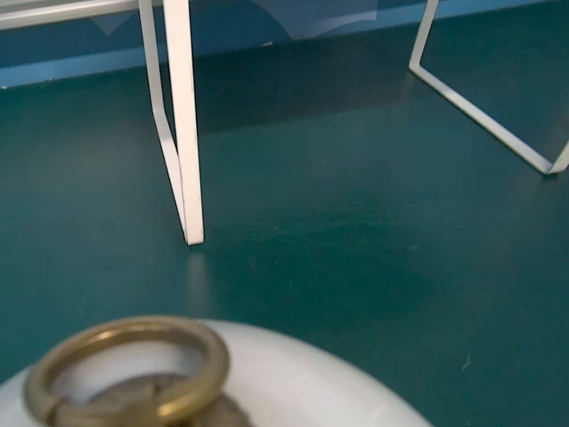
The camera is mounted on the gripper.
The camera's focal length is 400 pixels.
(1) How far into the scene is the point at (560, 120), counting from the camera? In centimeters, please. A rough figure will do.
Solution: 43
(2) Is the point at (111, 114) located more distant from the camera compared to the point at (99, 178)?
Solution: yes
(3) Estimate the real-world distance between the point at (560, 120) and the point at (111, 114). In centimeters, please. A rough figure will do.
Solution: 41
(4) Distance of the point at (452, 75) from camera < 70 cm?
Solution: yes
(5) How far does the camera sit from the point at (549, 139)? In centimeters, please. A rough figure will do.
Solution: 41
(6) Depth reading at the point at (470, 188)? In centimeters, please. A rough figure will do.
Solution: 35
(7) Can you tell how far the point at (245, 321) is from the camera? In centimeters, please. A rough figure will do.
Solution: 24
